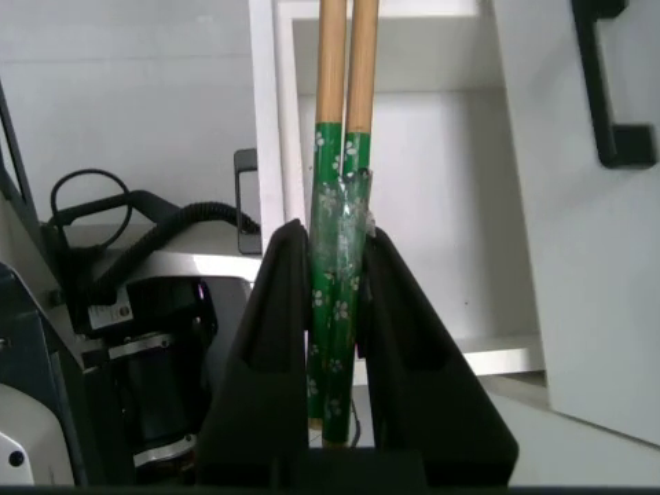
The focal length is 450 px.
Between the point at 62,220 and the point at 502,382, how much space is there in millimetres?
536

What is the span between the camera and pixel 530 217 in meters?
0.318

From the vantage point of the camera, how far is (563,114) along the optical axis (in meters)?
0.279

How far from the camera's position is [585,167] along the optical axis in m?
0.263

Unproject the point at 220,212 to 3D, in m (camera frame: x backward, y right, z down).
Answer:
(-0.592, -0.147, -0.046)

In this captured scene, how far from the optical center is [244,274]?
56.9cm

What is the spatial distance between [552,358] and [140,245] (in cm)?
45.3

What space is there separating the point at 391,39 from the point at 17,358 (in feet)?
1.270

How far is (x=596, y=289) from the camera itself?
0.261 m

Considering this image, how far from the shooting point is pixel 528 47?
1.013 ft

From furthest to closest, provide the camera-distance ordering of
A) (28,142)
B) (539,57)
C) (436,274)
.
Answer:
1. (28,142)
2. (436,274)
3. (539,57)

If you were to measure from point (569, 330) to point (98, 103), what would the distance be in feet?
2.719

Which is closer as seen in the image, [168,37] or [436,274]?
[436,274]

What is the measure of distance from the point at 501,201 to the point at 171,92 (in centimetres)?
62.5

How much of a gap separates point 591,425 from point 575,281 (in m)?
0.085

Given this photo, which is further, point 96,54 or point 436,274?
point 96,54

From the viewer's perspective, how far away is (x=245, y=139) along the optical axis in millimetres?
843

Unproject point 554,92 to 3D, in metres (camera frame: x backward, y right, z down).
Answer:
(-0.285, 0.136, -0.094)

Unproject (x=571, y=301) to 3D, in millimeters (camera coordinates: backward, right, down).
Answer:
(-282, 145, 33)

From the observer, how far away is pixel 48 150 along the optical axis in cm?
76.8

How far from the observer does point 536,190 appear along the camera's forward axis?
12.17 inches

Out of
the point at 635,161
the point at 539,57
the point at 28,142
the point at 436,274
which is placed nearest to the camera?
the point at 635,161

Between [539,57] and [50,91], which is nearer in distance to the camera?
[539,57]
